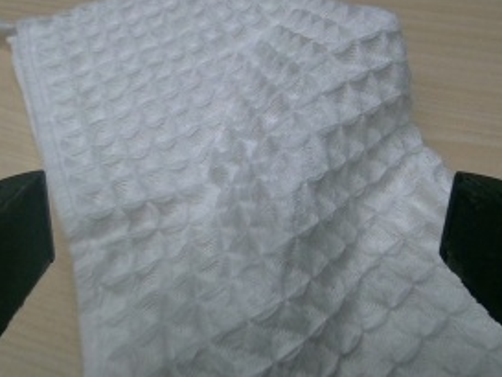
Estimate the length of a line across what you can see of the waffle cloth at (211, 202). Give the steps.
True size ≈ 13.1 cm
Opposite edges: (69, 235), (432, 152)
Size in the image = √((432 − 69)² + (235 − 152)²) = 372 px
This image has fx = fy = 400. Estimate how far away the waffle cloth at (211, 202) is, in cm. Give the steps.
Depth = focal length × true size / size in the image = 400 × 13.1 / 372 = 14.1 cm
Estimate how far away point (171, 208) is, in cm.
14.0
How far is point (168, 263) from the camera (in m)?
0.127
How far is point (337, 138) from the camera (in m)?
0.127
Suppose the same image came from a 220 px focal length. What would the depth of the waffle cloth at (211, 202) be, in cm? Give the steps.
Depth = focal length × true size / size in the image = 220 × 13.1 / 372 = 7.7 cm
